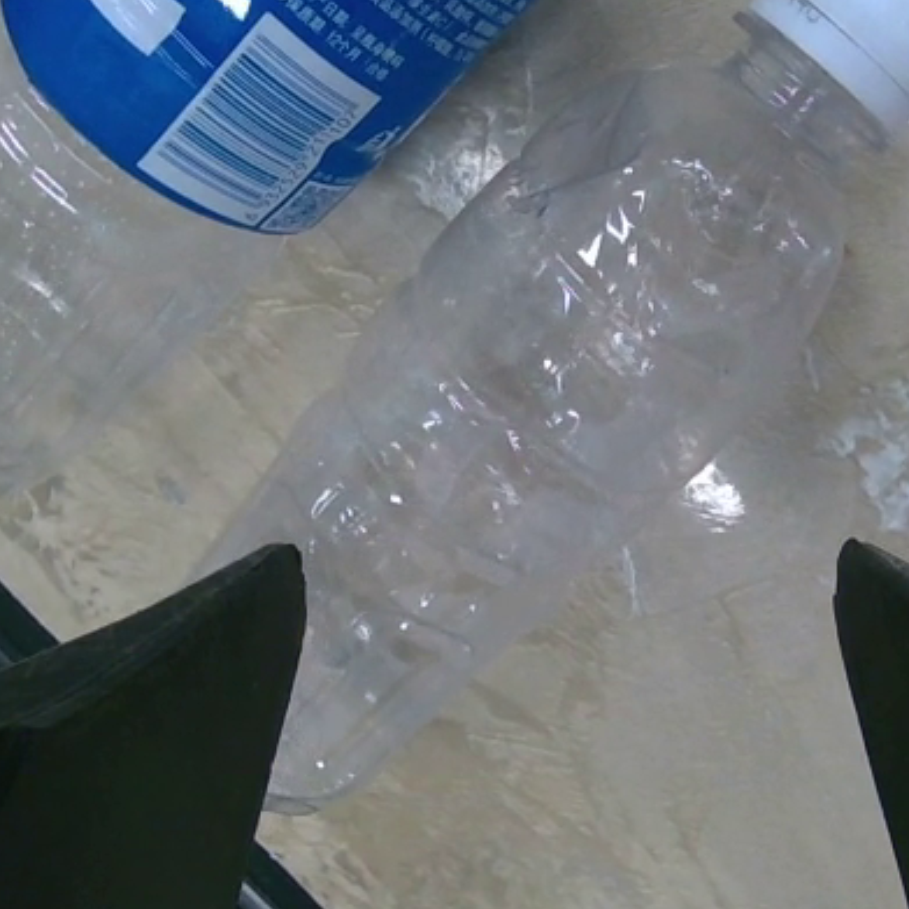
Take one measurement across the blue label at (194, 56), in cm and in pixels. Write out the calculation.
Physical size: about 6.9 cm
Endpoints: (19, 56), (475, 56)
Size in pixels = 475 - 19 = 456 px
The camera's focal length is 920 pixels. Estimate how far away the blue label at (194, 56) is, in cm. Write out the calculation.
Depth = focal length * physical size / size in pixels = 920 * 6.9 / 456 = 13.9 cm
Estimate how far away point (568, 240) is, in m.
0.145
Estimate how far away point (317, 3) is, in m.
0.129
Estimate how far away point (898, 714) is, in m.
0.119
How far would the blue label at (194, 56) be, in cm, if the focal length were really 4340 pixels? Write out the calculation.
Depth = focal length * physical size / size in pixels = 4340 * 6.9 / 456 = 65.7 cm
